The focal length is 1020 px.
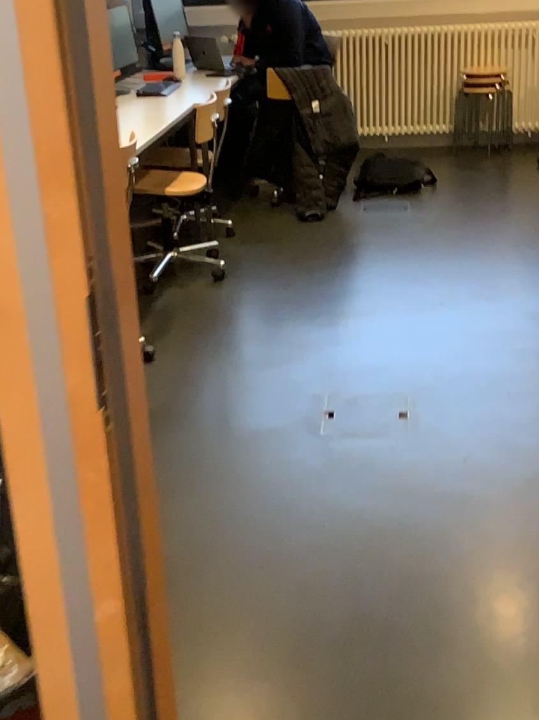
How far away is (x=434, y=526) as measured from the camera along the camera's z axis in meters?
2.66

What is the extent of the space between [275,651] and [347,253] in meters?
2.89

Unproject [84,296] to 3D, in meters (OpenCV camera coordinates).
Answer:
(-0.21, -0.07, 1.15)

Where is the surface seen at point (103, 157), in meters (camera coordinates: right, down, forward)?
(-0.19, -0.23, 1.13)

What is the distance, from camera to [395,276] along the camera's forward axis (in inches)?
177

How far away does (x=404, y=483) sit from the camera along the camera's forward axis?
2874mm

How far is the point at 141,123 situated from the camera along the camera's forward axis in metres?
4.34

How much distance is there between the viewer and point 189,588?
97.8 inches

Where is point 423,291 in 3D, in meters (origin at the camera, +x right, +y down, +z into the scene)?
(0.66, -0.29, 4.32)

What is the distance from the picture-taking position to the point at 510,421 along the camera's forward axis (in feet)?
10.5

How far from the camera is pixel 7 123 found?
103 cm

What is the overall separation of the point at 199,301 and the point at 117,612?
3105 mm

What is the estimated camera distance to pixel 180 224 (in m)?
4.81

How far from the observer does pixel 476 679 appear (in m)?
2.12

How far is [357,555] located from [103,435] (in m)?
1.45
